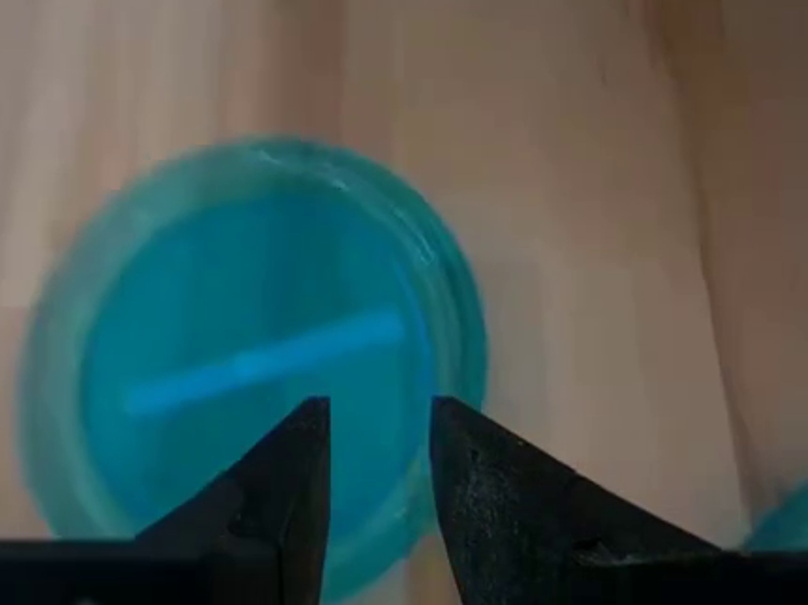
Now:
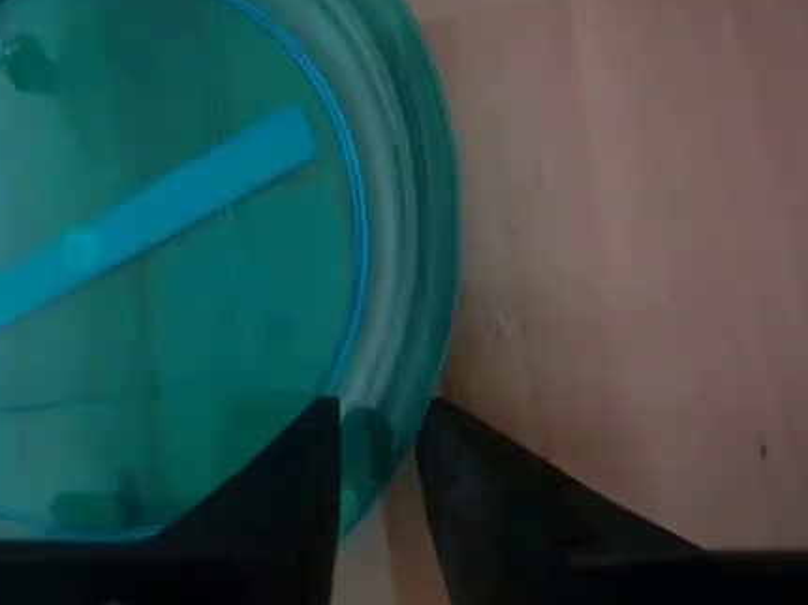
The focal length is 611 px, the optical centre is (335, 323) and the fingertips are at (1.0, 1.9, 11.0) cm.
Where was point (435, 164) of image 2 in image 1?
[473, 346]
